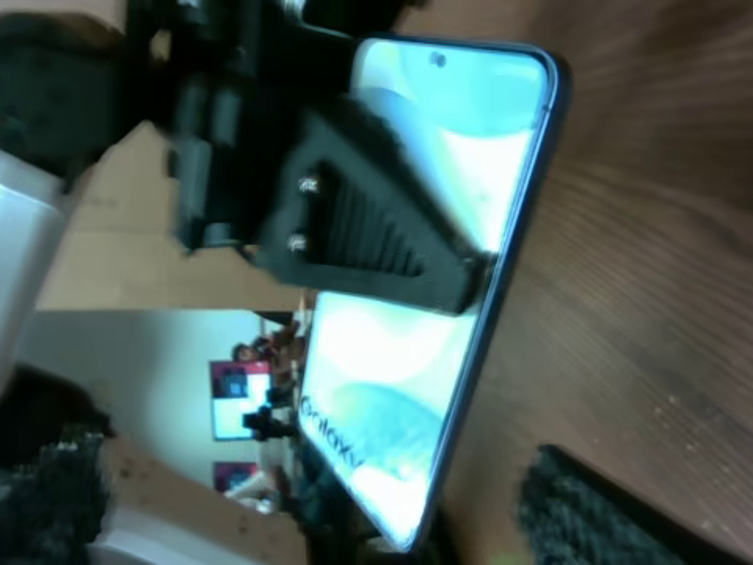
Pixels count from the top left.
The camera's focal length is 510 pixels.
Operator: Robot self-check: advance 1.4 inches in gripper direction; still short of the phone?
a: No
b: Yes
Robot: b
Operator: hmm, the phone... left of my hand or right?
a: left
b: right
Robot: b
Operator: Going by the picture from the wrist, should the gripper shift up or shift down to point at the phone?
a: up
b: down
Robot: a
